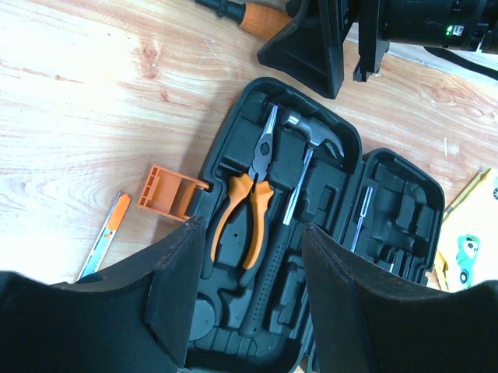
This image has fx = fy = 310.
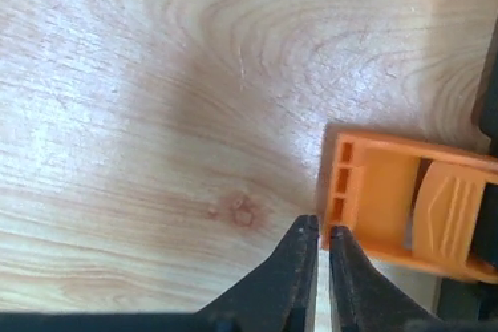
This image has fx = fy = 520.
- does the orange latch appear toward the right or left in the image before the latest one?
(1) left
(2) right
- 1
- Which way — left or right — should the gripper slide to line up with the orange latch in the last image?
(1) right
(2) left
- 1
